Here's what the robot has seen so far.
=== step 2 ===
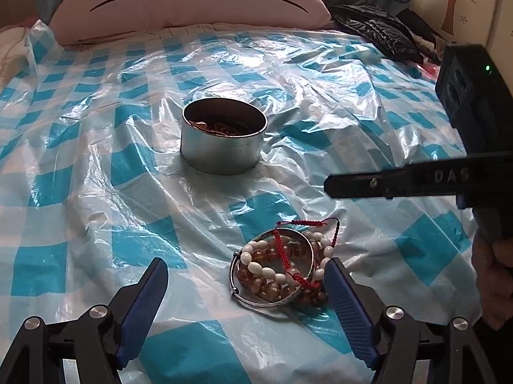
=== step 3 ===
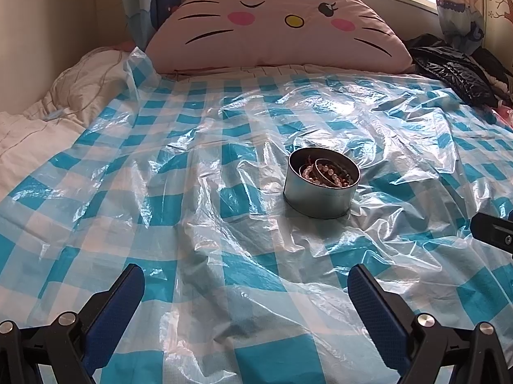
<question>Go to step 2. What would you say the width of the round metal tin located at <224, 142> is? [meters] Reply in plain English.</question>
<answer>The round metal tin located at <224, 142>: about 0.089 m.</answer>
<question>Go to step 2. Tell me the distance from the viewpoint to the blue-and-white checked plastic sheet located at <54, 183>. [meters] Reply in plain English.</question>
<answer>Estimated at 0.229 m.</answer>
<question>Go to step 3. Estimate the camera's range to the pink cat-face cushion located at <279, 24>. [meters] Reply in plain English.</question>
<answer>Close to 0.766 m.</answer>
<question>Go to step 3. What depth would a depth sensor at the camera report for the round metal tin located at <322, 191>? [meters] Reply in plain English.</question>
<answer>Depth: 0.280 m.</answer>
